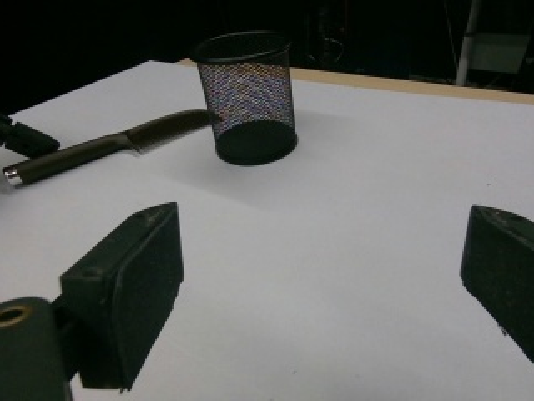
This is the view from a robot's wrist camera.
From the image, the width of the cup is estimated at 0.074 m.
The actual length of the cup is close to 0.127 m.
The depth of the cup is 0.276 m.
